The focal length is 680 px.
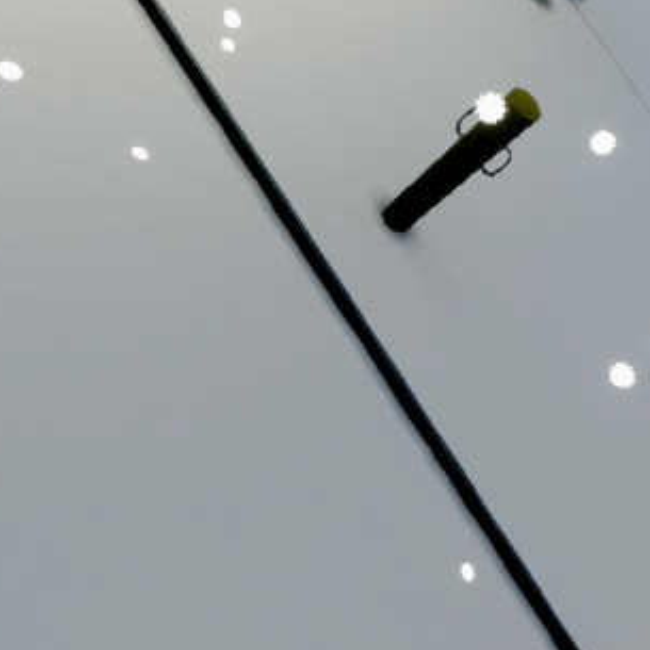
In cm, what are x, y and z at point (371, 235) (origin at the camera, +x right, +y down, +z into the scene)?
(29, -57, 452)

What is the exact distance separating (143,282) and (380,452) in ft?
5.49

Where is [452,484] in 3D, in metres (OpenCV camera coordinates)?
(0.77, 0.99, 4.21)

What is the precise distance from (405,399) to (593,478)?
150 cm

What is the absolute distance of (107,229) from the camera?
12.0ft

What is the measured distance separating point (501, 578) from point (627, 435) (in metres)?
1.63

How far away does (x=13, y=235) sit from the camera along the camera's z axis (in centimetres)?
336

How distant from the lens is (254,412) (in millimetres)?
3673

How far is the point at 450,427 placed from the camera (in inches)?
165

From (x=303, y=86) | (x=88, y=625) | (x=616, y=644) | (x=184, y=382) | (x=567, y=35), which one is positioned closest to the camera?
(x=88, y=625)

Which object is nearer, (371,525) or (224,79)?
(371,525)

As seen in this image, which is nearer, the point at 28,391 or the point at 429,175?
the point at 28,391

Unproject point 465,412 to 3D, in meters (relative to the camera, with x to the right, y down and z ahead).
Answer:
(0.86, 0.56, 4.31)

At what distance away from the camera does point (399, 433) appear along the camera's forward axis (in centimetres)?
416

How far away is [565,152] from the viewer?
6.27 meters

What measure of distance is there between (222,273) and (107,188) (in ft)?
2.60

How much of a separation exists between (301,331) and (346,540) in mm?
1230

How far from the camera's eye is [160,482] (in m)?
3.23

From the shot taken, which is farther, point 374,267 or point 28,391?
point 374,267

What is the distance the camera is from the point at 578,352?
203 inches

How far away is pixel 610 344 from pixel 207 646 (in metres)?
3.86

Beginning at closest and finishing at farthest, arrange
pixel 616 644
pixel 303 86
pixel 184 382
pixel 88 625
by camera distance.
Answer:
pixel 88 625 → pixel 184 382 → pixel 616 644 → pixel 303 86

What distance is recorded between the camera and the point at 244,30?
4.68 meters
